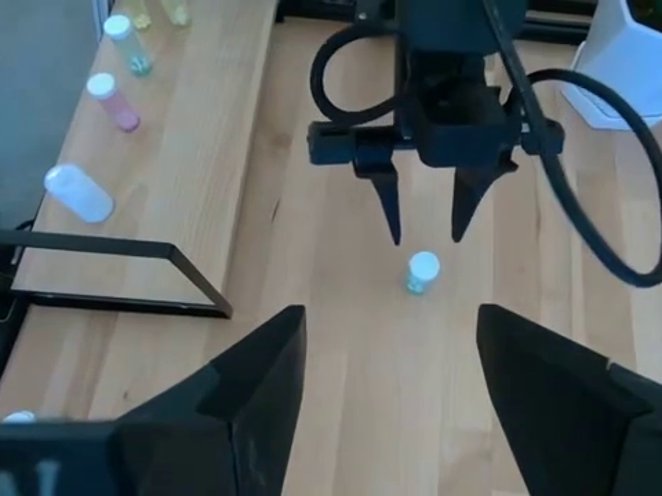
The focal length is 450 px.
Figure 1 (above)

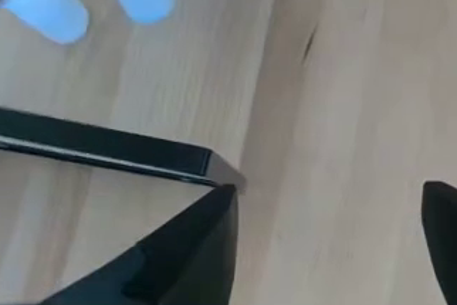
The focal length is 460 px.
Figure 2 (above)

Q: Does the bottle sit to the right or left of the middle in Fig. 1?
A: Left.
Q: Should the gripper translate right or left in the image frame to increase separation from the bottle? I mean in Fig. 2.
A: Right.
